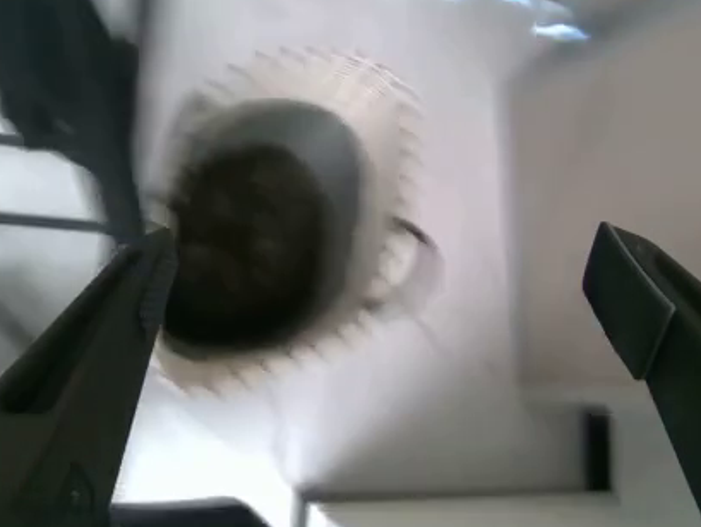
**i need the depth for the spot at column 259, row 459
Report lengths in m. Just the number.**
1.078

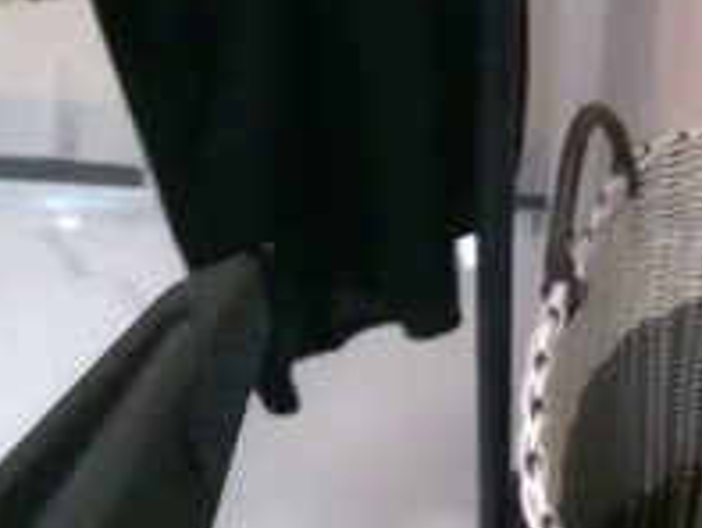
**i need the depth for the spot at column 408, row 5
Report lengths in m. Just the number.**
0.632

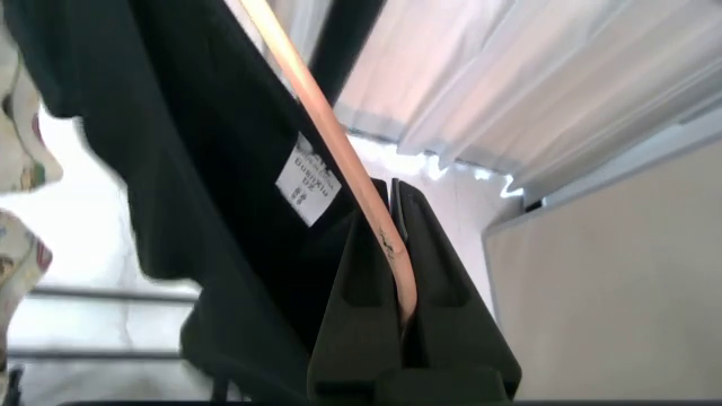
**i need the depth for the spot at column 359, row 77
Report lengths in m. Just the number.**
1.145

